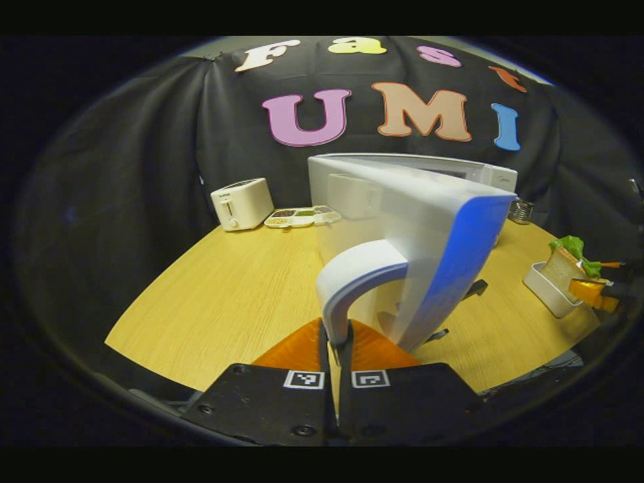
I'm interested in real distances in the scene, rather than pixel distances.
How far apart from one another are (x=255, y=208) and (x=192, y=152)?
40.4 cm

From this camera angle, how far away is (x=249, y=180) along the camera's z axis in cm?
72.5

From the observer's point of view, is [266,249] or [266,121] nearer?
[266,249]

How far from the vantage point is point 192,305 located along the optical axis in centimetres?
31.0

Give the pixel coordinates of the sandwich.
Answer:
[560,265]

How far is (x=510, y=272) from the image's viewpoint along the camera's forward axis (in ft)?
1.00

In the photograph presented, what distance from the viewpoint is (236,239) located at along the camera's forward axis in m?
0.55

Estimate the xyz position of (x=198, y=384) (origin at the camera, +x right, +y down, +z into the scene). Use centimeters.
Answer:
(-15.6, 19.6, 17.2)

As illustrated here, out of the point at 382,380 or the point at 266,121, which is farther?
the point at 266,121

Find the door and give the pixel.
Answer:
(437,248)

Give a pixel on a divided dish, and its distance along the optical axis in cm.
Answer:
[302, 216], 64.0 cm

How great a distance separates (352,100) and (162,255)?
0.88 meters

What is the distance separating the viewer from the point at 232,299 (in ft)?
1.07

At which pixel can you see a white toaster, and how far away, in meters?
(240,205), 0.566 meters

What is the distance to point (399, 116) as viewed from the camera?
0.55 m

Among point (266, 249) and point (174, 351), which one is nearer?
point (174, 351)

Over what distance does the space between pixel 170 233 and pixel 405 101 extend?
957 mm

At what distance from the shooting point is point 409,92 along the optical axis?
0.49 meters

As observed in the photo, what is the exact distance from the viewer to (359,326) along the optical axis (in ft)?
0.40

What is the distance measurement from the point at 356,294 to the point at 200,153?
0.85 m

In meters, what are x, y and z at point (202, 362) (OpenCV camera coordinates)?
(-0.161, 0.177, 0.205)
